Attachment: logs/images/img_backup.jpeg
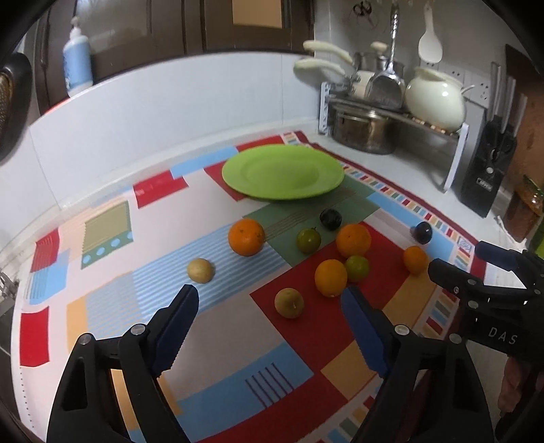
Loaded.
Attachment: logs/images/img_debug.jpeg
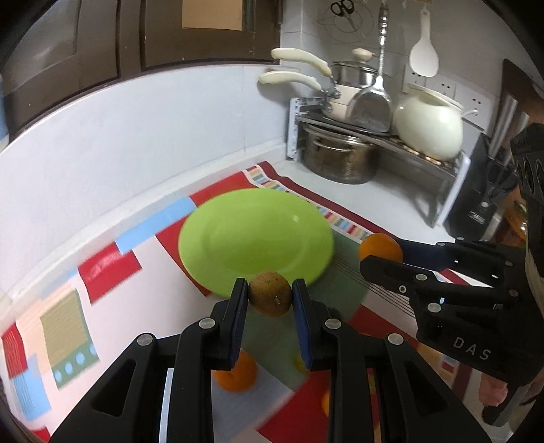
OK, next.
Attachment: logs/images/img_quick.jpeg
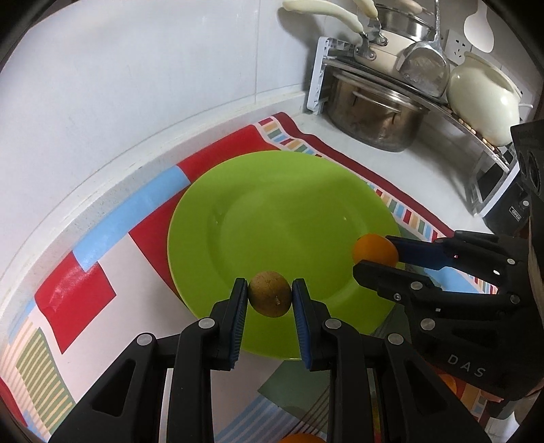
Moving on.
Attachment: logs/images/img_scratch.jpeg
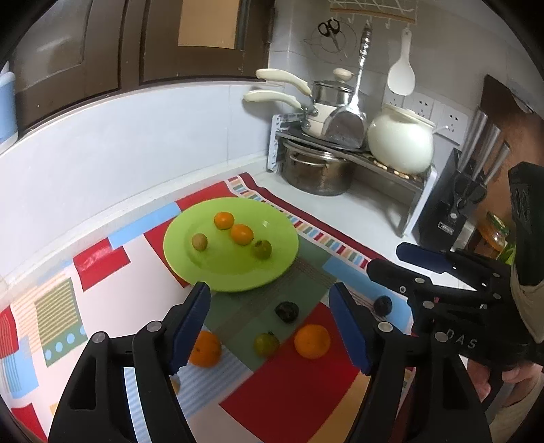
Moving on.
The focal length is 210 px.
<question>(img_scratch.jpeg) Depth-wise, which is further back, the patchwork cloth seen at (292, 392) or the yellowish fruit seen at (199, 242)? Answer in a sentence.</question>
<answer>The yellowish fruit is farther.</answer>
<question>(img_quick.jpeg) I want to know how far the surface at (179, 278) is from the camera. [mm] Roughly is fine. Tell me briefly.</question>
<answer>Somewhere near 143 millimetres.</answer>
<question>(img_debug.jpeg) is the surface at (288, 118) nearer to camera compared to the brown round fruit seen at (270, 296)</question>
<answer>no</answer>
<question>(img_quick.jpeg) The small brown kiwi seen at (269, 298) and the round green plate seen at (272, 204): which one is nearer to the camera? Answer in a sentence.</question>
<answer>I'd say the small brown kiwi.</answer>
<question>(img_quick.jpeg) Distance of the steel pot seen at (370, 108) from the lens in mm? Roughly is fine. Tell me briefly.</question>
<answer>Estimated at 261 millimetres.</answer>
